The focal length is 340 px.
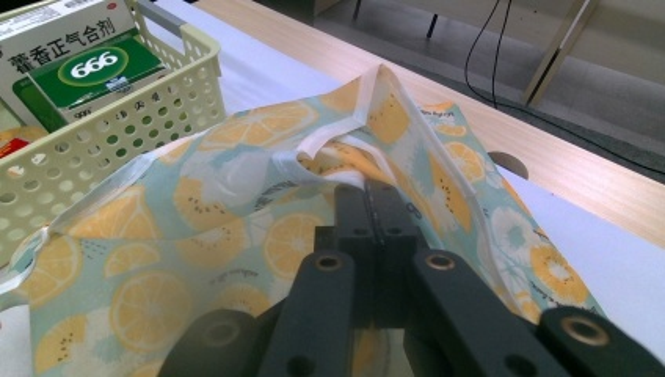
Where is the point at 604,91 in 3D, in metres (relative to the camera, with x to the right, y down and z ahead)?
(1.110, -0.395, 1.369)

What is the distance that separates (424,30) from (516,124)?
4.812 feet

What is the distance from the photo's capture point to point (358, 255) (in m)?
0.080

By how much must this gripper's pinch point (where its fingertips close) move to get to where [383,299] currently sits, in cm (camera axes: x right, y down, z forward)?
(0.3, 1.8, -3.1)

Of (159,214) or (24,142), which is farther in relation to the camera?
(24,142)

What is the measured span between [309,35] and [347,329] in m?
0.499

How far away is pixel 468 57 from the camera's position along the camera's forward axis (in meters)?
1.498

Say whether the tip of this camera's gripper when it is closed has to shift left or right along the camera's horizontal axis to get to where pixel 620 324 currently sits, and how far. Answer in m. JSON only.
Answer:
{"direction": "right", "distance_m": 0.186}

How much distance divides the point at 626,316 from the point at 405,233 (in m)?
0.251

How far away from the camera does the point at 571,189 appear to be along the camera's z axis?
12.47 inches

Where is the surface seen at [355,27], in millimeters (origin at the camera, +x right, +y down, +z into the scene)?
(118, -793, 1663)

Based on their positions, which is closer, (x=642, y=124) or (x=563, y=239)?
(x=563, y=239)

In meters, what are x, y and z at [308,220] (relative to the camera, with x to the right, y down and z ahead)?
(-0.008, 0.012, 0.126)

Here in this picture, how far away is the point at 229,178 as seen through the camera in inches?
4.95

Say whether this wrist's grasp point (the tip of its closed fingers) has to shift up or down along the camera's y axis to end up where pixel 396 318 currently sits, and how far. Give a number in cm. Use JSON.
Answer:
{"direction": "down", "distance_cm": 2.3}

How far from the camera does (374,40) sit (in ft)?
5.245

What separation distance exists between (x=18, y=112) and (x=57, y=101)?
0.109 meters

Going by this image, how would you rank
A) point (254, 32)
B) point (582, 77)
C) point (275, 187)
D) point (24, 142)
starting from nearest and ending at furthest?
point (275, 187)
point (24, 142)
point (254, 32)
point (582, 77)

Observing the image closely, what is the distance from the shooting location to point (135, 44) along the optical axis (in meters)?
0.292

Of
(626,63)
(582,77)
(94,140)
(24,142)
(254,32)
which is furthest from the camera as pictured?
(582,77)

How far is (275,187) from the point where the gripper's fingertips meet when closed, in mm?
34

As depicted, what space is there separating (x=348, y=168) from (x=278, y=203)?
0.030 m

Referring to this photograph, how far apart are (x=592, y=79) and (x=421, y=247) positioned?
1.775m

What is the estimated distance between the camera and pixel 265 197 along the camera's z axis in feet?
0.419

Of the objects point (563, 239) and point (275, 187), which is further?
point (563, 239)

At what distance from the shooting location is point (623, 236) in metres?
0.272

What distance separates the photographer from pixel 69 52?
1.040 feet
